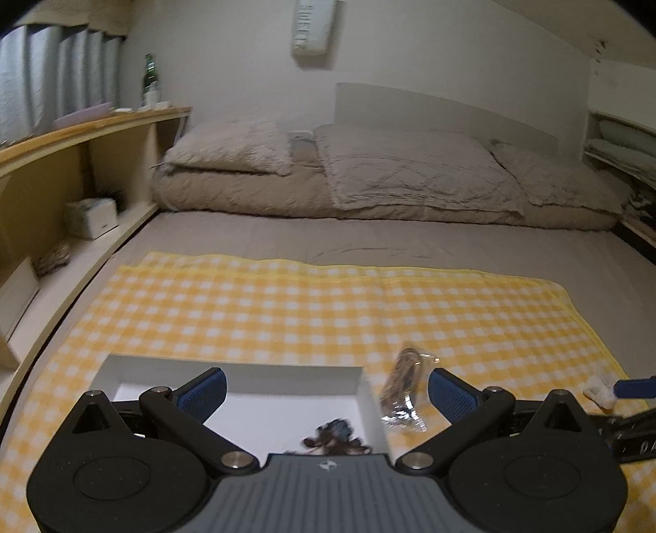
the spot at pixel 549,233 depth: 88.6 cm
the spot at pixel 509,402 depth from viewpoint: 7.6 cm
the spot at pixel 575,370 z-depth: 38.7 cm
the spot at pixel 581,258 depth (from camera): 75.3 cm
